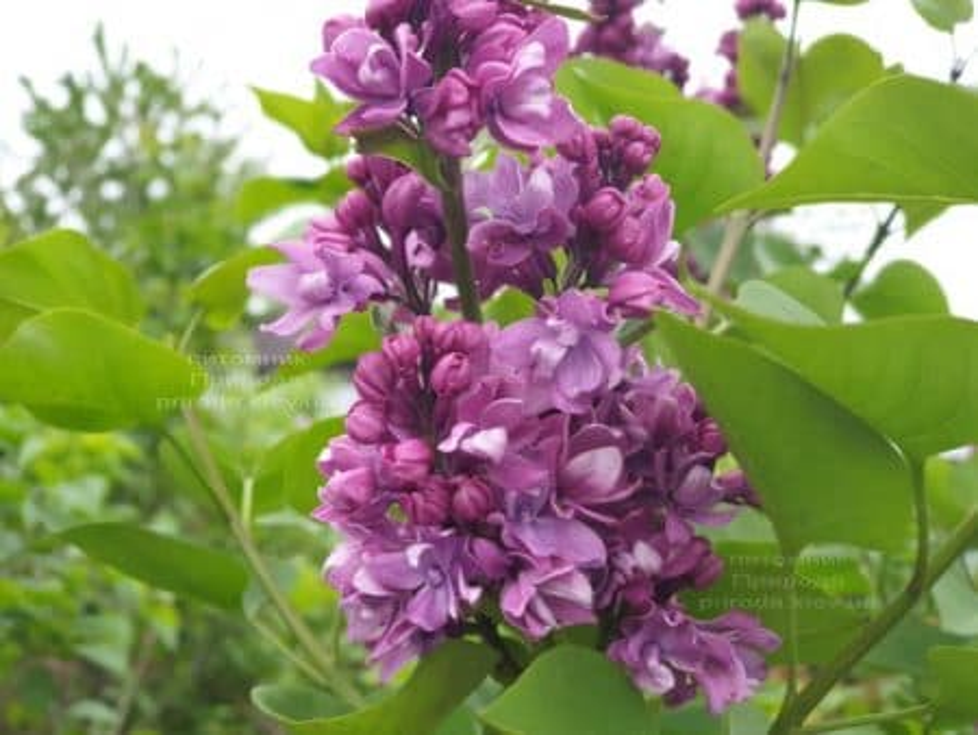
1. Grasp planning: width of the dark purple bud at pixel <450, 114>? Answer in cm. Roughly is fine. Leave out the unit.
1
2. Check whether the width of the purple lilac blossom at pixel <533, 496> is under 4 centimeters. Answer yes or no.
No.
3. In this picture, how far from the camera is the leaf stem at pixel <259, 562>? Answer in cm. Roughly is fine. Leave out the unit.
41
